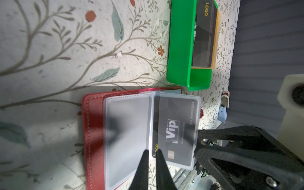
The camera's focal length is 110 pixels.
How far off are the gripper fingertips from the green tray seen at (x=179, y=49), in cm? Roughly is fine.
Distance is 12 cm.
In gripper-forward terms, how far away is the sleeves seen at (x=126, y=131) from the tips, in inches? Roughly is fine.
1 in or so.
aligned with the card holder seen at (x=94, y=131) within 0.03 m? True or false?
False
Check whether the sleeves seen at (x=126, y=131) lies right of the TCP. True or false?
False
